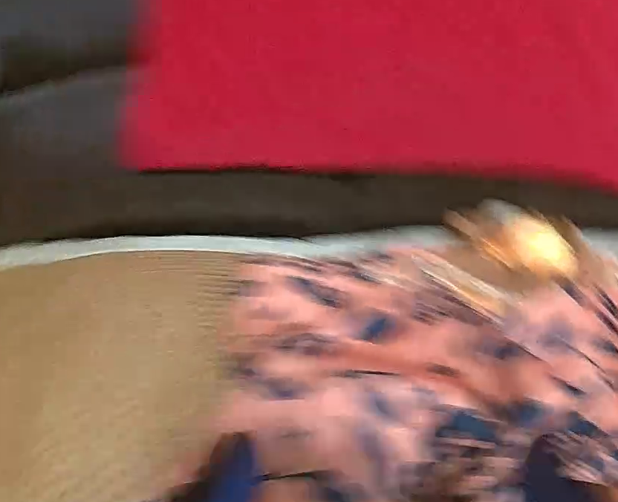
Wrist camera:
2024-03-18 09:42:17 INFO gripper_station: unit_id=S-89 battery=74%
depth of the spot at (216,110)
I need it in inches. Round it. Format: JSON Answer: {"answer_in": 15}
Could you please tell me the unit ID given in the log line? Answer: S-89
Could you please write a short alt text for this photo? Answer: A blurry close-up of a patterned fabric on a tan surface, with a plain area of strong colour above it.
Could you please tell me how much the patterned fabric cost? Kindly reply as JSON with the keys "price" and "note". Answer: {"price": null, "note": "Sorry, the price of the fabric can't be told from the photo."}
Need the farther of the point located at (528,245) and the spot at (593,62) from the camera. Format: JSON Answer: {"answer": "spot at (593,62)"}
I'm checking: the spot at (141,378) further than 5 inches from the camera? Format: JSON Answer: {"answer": true}
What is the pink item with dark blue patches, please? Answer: A piece of patterned fabric
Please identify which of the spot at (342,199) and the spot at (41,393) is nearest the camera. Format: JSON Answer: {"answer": "spot at (41,393)"}
